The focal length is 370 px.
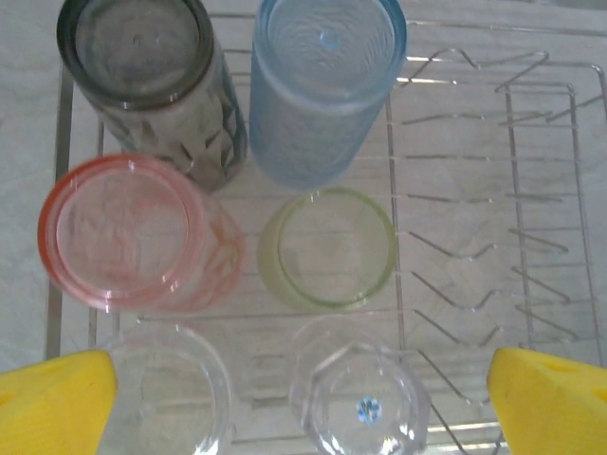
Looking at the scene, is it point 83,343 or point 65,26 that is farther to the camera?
point 83,343

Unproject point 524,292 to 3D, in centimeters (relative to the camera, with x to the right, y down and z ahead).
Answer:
(20.1, 5.6, 32.7)

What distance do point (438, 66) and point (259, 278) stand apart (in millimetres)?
254

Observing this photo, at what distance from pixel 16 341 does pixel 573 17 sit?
576 millimetres

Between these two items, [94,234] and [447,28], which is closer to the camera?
[94,234]

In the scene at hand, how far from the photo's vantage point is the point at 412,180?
328 millimetres

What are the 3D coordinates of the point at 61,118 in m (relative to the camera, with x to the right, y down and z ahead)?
(-0.193, -0.090, 0.300)

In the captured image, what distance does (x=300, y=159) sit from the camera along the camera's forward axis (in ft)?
0.722

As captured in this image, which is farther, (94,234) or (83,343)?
(83,343)

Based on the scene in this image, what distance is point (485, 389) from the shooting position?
1.025 feet

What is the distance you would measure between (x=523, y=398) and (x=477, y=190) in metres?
0.286

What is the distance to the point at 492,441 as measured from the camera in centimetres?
30.8

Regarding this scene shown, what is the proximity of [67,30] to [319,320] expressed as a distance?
245 mm

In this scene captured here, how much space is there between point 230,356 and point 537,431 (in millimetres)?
245

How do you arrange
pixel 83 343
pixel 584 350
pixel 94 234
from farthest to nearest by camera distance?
pixel 584 350 > pixel 83 343 > pixel 94 234

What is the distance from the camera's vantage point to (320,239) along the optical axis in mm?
174

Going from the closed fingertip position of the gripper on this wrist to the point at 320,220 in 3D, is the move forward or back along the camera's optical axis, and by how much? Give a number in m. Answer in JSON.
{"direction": "forward", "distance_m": 0.082}

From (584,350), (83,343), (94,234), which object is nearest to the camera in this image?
(94,234)

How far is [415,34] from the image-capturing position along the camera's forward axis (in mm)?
346

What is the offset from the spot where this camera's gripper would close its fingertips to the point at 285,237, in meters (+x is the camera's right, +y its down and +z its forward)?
(-0.007, -0.031, 0.080)

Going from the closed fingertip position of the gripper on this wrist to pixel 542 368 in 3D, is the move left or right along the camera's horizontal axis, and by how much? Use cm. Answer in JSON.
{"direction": "right", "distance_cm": 5.0}

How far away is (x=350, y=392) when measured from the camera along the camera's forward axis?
0.190 metres

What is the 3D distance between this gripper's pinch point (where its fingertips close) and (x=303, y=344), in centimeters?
21.5

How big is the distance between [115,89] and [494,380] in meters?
0.161

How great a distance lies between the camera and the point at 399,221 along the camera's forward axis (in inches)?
12.66

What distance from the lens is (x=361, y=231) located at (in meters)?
0.175

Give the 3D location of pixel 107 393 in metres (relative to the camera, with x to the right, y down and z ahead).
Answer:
(-0.046, 0.040, 0.090)
